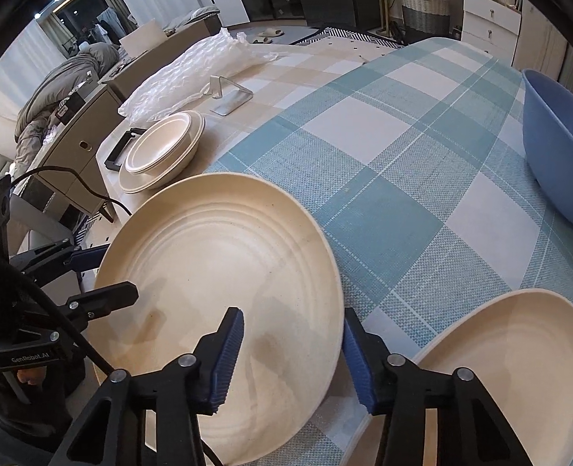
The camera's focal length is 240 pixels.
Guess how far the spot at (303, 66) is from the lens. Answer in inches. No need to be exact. Approximately 19in.
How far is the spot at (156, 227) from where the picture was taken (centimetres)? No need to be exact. Approximately 20cm.
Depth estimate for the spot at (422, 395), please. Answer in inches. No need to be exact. Approximately 2in.
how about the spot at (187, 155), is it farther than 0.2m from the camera Yes.
